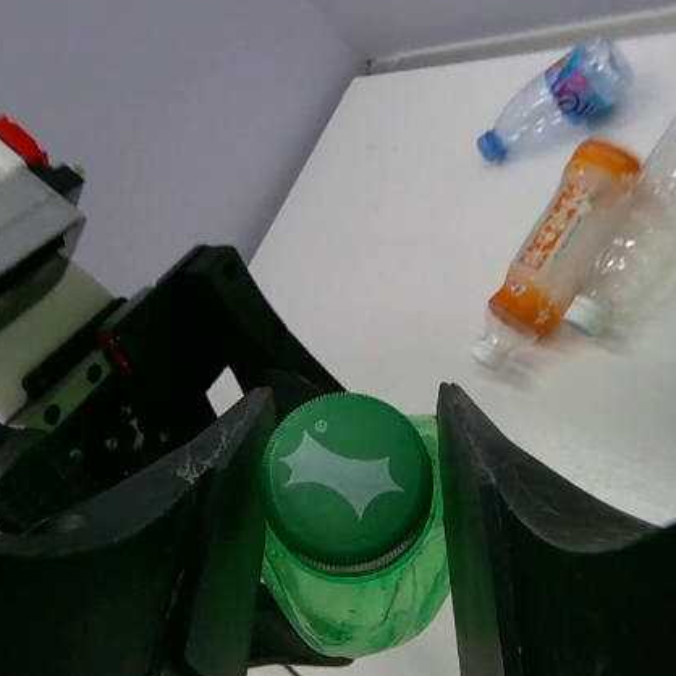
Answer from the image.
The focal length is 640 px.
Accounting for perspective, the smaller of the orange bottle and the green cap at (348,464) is the green cap.
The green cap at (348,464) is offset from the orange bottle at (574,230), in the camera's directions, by 16.5 centimeters to the left, 9.7 centimeters down and 40.9 centimeters back.
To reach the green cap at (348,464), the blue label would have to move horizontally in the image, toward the left.
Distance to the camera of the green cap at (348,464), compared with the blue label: closer.
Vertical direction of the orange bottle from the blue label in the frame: down
